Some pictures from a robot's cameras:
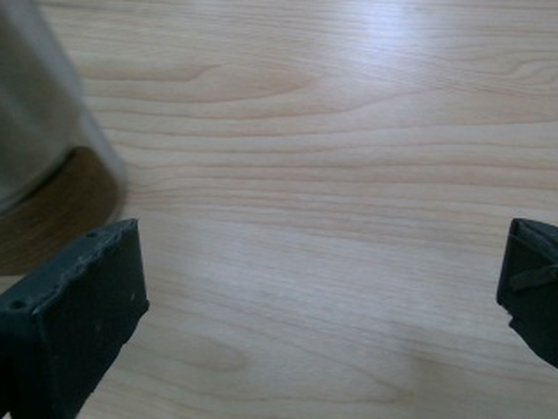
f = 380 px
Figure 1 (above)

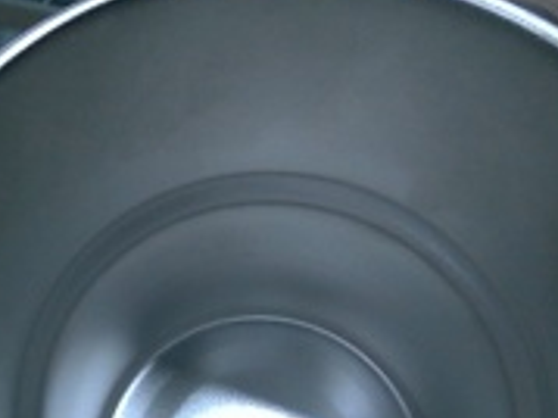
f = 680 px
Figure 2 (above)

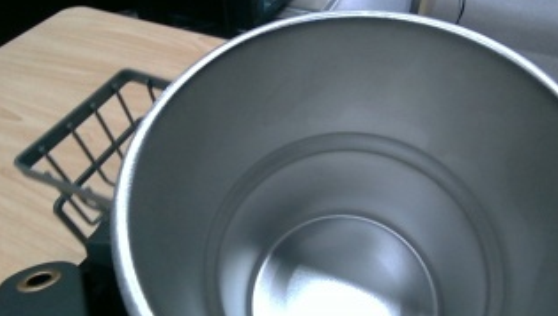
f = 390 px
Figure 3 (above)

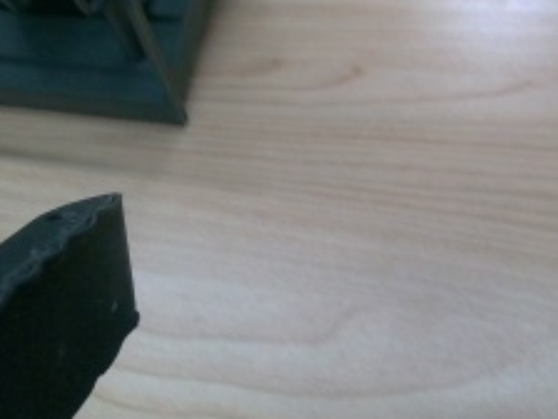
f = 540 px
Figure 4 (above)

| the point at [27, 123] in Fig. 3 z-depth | 15.5 in |
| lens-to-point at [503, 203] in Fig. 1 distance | 5.6 in |
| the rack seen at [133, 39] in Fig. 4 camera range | 7.9 in |
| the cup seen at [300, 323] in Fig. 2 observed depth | 4.6 in |
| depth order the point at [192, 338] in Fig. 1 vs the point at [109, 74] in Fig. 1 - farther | the point at [109, 74] in Fig. 1 |
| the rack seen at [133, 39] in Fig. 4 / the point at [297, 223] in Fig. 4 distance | 3.6 in |
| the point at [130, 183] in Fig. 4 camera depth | 8.0 in |
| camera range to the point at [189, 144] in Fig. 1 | 6.5 in |
